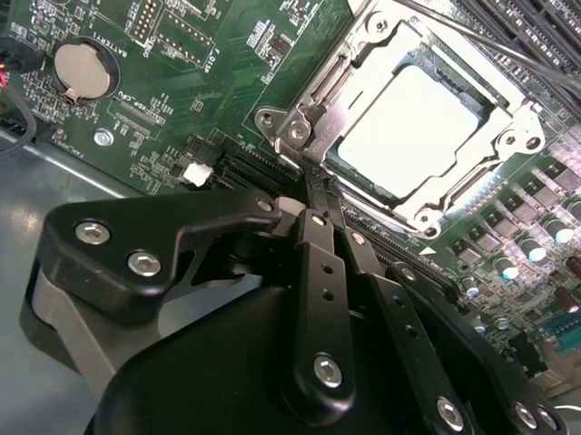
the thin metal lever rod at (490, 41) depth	0.125 m
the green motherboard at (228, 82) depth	0.137 m
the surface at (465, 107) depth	0.132 m
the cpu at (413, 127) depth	0.136 m
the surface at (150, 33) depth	0.129 m
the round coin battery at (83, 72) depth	0.131 m
